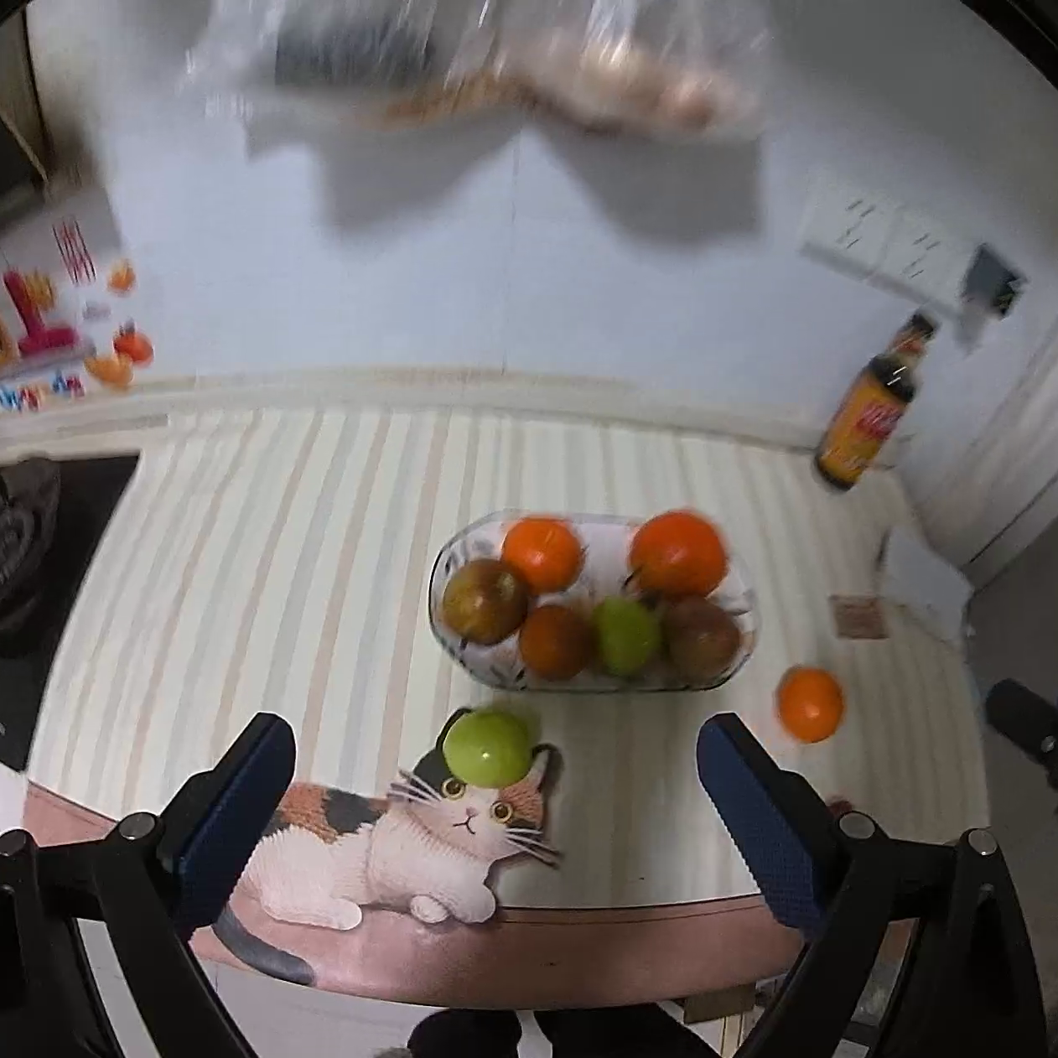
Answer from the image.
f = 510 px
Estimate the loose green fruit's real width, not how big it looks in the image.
6.3 cm wide.

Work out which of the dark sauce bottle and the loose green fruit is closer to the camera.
The nearer one is the loose green fruit.

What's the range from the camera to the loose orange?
Close to 34.4 cm.

